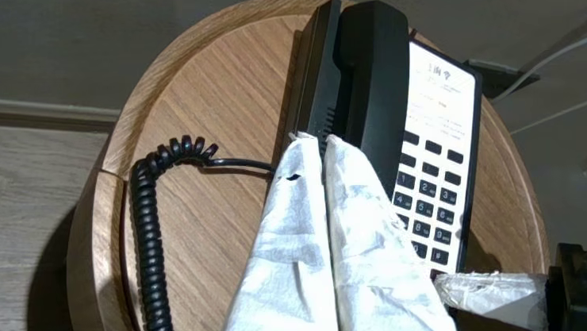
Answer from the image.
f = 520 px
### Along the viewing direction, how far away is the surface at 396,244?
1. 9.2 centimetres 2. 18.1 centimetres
1. 9.2 centimetres

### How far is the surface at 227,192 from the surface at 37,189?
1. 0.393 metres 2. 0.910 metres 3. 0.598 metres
3. 0.598 metres

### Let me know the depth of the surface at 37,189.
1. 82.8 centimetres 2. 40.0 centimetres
1. 82.8 centimetres

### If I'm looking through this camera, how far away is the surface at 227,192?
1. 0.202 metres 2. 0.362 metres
2. 0.362 metres

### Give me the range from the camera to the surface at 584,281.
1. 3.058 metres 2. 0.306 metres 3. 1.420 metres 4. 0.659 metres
2. 0.306 metres

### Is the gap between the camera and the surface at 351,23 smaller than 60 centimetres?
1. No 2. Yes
2. Yes

